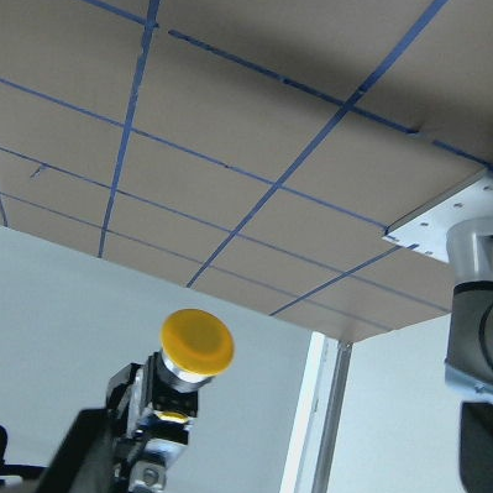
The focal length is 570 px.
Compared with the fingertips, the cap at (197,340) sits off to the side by 3.7 cm left.
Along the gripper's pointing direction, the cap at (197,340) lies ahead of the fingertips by 16.4 cm.
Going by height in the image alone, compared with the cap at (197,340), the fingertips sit lower.
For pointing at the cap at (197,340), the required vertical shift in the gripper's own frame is down.
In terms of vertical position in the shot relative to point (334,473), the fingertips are further up.
